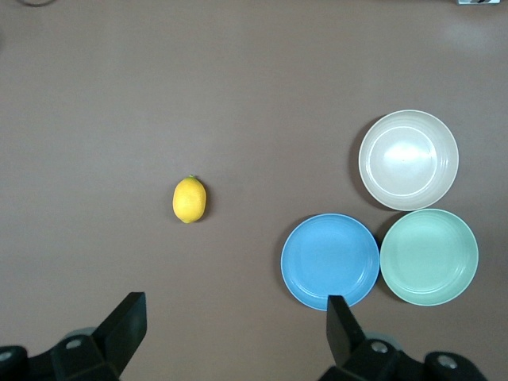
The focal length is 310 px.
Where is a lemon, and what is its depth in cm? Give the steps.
Position in the image: (189, 198)
Edges: (186, 223), (192, 176)
Size in pixels = √((192 - 186)² + (223 - 176)²) = 47 px
True size ≈ 9.1 cm
Distance from the camera = focal length × true size / size in pixels = 310 × 9.1 / 47 = 60.0 cm
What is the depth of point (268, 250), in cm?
63.8
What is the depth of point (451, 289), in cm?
62.2
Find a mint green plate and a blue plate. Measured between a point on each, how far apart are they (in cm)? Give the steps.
Mint green plate: pixel (429, 248), depth ≈ 62.5 cm
Blue plate: pixel (330, 253), depth ≈ 63.1 cm
Offset across the image ≈ 20.3 cm
Depth offset = 63.1 - 62.5 = 0.6 cm
Total distance = √(offset across the image² + depth offset²) = √(20.3² + 0.6²) = 20.3 cm
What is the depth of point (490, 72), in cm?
61.5
